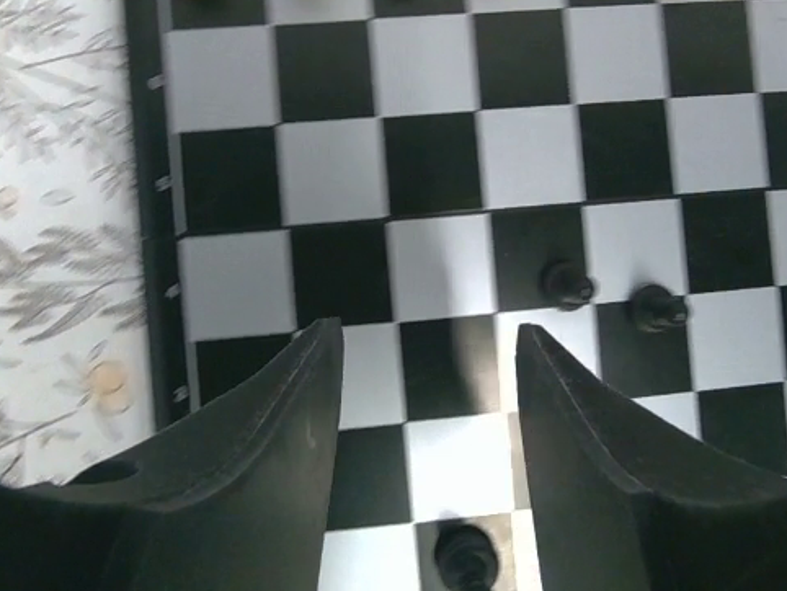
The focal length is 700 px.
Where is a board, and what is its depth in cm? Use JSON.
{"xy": [441, 133], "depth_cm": 22.4}
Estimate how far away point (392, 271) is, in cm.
22.1
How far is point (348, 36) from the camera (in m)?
0.222
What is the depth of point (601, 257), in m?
0.227
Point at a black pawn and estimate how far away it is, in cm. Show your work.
Pixel: (466, 554)
Edge pixels: (443, 581), (497, 563)
Apparent size = sqrt((497 - 443)^2 + (581 - 563)^2) = 57 px
Physical size ≈ 1.8 cm
Distance from the camera = focal length * physical size / apparent size = 700 * 1.8 / 57 = 22.1 cm
